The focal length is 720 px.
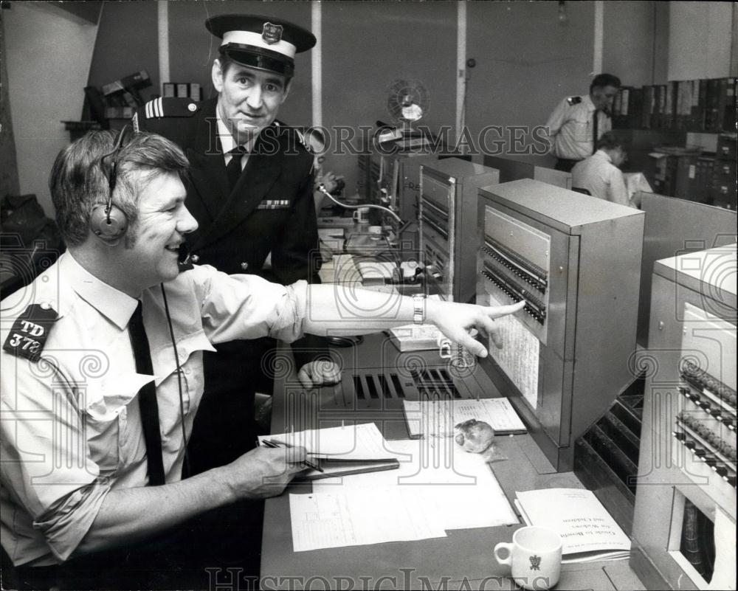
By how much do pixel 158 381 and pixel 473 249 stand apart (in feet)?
4.12

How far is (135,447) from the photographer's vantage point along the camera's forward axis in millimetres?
1489

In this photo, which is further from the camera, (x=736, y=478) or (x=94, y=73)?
(x=94, y=73)

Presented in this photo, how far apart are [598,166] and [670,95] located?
1.57m

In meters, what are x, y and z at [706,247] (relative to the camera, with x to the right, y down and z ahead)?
(0.74, -0.10, 1.57)

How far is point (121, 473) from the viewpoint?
1473mm

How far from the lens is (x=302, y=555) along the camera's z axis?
1.26 m

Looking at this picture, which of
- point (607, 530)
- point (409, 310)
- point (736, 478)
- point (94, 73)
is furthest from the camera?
point (94, 73)

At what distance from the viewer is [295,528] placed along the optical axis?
1.34 metres

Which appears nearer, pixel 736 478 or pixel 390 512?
pixel 736 478

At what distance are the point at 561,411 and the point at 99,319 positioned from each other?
975mm

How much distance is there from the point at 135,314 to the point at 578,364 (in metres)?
0.93

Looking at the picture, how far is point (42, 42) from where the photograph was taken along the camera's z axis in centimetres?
566

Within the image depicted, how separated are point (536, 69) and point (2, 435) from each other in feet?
23.1

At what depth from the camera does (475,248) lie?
8.02 ft

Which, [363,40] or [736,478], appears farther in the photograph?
[363,40]

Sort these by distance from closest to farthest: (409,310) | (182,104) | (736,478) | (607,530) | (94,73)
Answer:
1. (736,478)
2. (607,530)
3. (409,310)
4. (182,104)
5. (94,73)

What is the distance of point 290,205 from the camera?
2.60m

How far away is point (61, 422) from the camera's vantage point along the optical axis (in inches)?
49.4

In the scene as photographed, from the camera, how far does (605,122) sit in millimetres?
6844

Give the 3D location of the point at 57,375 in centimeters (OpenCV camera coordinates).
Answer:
(-55, 14, 127)

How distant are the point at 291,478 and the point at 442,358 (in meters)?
0.88

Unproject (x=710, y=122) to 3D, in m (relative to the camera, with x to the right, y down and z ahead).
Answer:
(2.85, -1.44, 5.98)
